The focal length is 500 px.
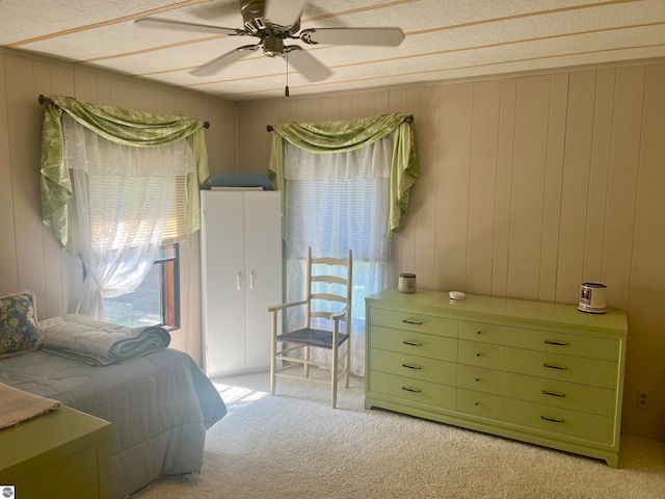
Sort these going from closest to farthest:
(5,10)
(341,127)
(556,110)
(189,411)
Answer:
(5,10) → (189,411) → (556,110) → (341,127)

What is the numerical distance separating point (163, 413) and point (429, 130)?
2650 millimetres

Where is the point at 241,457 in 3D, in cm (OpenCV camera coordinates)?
(-53, 123, 292)

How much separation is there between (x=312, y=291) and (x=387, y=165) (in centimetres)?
124

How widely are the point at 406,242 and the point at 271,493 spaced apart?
6.87 feet

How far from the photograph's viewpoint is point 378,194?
13.1 ft

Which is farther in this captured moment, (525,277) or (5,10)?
(525,277)

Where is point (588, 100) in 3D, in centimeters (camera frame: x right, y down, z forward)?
(165, -96, 320)

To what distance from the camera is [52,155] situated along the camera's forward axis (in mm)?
3053

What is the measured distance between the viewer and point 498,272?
3561 millimetres

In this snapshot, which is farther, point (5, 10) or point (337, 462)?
point (337, 462)

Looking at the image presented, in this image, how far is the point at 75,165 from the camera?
126 inches

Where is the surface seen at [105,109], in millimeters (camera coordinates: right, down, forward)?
(-1540, -948, 3369)

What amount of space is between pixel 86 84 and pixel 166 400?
216 cm

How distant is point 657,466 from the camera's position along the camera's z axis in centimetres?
285

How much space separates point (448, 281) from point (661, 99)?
1773 millimetres

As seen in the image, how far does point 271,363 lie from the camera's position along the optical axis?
12.4ft

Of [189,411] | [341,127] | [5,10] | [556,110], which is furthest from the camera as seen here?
[341,127]

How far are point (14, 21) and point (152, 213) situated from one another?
1628mm

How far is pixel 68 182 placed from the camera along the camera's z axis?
311 cm

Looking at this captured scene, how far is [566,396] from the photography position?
2926mm

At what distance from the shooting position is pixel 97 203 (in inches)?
134

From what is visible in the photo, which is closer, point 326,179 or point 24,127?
point 24,127
